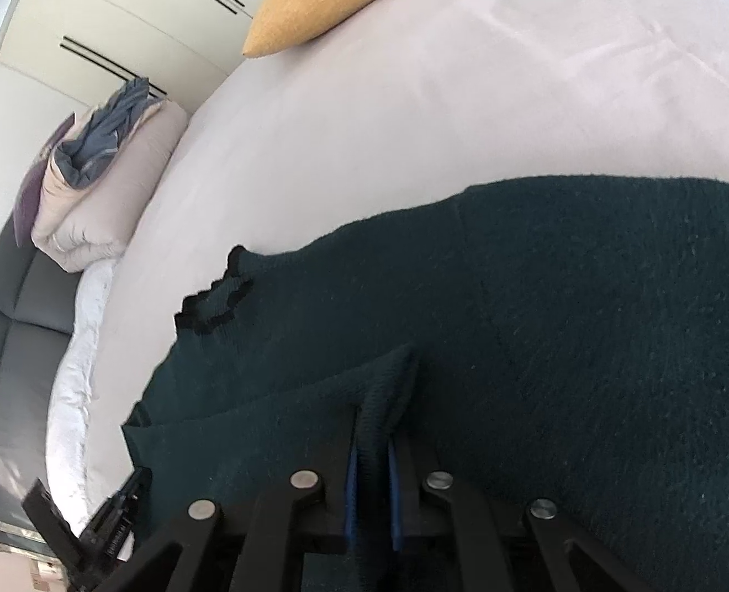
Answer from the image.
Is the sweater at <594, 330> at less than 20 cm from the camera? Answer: Yes
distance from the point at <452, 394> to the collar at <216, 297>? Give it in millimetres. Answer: Approximately 209 mm
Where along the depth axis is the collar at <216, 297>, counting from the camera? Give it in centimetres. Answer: Approximately 25.5 cm
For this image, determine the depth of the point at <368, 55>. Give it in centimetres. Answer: Approximately 28.9 cm
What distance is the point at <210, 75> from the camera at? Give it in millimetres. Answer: Approximately 1613 mm
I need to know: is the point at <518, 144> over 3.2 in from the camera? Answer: Yes
